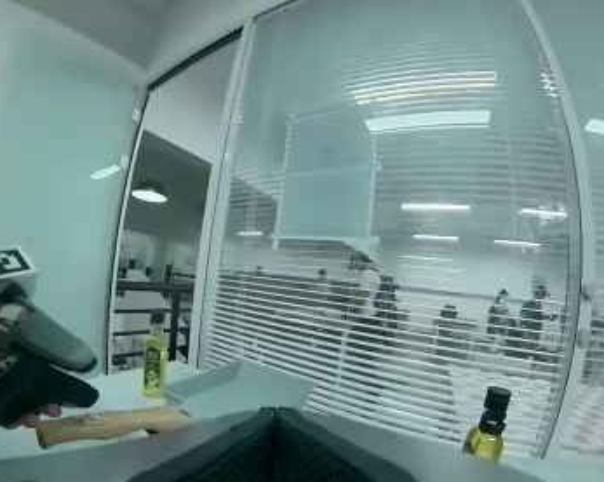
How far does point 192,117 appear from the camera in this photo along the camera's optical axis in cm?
195.4

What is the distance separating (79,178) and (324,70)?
145.9cm

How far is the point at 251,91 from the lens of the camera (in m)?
1.009

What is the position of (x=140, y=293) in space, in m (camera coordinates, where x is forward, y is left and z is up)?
(1.765, 1.240, -0.376)

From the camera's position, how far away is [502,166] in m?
0.557

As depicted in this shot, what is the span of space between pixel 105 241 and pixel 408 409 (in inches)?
69.91

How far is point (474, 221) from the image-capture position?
572mm

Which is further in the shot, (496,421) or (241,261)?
(241,261)

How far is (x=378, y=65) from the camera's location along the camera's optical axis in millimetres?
758

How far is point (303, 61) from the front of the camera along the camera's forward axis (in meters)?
0.905

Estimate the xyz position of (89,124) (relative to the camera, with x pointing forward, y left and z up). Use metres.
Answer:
(1.293, 1.274, 0.775)

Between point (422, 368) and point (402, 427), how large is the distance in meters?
0.160

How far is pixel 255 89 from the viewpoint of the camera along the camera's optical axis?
99.9cm

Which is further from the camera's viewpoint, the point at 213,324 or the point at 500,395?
the point at 213,324

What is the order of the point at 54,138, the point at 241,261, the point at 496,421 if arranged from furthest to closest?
the point at 54,138
the point at 241,261
the point at 496,421

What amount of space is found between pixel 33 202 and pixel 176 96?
122.7cm

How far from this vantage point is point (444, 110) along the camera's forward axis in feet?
2.115

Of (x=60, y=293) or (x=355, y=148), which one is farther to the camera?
(x=60, y=293)

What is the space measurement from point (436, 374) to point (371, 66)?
0.886 metres

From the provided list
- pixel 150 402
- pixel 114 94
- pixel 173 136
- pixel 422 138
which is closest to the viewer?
pixel 150 402

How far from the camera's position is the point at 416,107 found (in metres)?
0.683

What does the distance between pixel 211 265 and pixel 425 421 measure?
0.842m

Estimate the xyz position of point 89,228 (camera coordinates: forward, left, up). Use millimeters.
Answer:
(1314, 1276, 115)
